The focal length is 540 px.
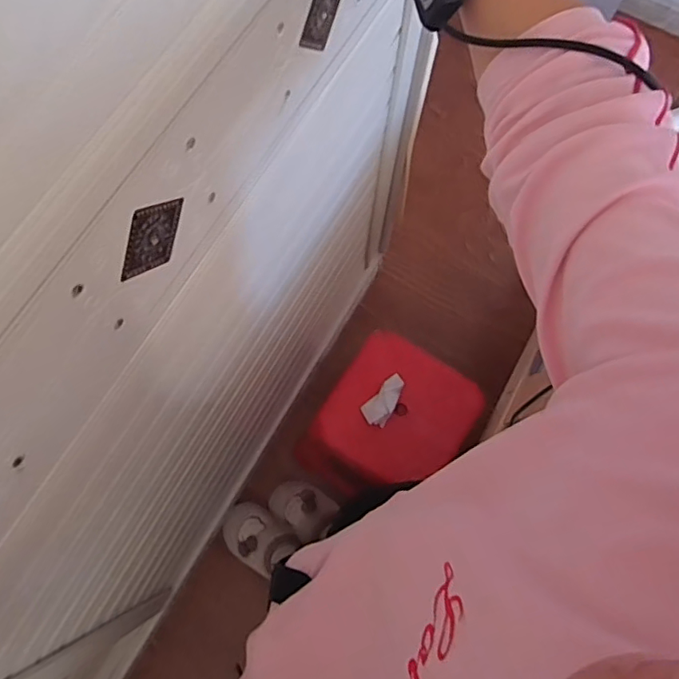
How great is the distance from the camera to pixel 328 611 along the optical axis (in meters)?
0.39

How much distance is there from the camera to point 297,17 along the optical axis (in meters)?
0.45

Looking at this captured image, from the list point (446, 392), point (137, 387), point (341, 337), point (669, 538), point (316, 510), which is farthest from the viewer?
point (341, 337)

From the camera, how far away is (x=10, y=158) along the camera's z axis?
25.5 centimetres

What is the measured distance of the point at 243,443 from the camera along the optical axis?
3.661 ft

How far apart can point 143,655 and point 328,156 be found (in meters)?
1.19

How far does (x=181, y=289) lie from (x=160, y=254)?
6.0cm

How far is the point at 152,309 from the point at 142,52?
212mm

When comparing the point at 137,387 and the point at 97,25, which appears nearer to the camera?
the point at 97,25

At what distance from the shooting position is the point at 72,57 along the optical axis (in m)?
0.27

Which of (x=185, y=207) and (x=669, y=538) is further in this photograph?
(x=185, y=207)

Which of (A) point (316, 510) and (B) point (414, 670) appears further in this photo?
(A) point (316, 510)

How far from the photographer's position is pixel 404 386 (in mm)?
1038

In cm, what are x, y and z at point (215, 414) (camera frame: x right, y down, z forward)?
(-19.2, 11.7, 83.2)

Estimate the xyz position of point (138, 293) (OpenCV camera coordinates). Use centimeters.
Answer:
(-16.5, -3.8, 44.0)

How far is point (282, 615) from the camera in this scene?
1.430 feet

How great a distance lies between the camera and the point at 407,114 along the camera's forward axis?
0.91 metres

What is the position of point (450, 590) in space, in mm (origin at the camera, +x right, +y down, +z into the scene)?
(60, 136, 290)

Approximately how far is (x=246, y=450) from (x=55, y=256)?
89.8 centimetres

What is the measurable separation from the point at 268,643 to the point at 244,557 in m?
0.92

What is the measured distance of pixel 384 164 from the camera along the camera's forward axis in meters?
1.00

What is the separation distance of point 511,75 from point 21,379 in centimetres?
38.8

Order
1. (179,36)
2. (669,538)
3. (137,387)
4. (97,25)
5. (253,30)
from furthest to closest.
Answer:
(137,387) → (253,30) → (179,36) → (97,25) → (669,538)
